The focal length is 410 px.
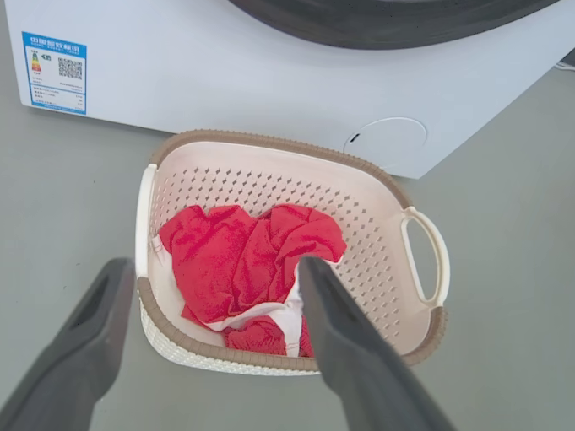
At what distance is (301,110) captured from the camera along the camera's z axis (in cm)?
58.3

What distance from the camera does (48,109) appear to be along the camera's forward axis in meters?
0.554

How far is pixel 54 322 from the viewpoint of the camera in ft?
1.387

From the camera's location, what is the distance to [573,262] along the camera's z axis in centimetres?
84.4

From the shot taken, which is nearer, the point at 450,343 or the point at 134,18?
the point at 134,18

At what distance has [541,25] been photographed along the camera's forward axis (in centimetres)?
50.7

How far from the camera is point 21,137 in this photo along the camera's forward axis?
1.723 ft

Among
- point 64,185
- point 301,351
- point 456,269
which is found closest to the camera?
point 301,351

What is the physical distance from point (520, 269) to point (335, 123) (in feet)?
1.411

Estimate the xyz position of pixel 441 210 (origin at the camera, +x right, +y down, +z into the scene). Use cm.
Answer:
(26.2, -0.8, 76.7)

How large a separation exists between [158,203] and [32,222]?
6.82 inches

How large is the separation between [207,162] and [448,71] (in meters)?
0.321

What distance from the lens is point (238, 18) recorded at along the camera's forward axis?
17.85 inches

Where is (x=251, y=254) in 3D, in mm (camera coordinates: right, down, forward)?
(-45, 47, 499)

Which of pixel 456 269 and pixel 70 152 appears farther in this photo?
pixel 456 269

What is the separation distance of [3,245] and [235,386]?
32.0 cm

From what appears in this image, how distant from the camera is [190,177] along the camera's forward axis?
48.2 centimetres

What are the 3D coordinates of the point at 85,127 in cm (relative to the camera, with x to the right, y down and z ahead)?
(-29.3, -12.9, 57.3)

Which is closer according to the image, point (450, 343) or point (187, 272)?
point (187, 272)

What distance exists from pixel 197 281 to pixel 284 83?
27.2 centimetres

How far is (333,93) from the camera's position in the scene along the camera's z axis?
1.844 feet

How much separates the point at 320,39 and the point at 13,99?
1.429ft

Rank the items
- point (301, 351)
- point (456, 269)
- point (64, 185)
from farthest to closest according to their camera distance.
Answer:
point (456, 269)
point (64, 185)
point (301, 351)
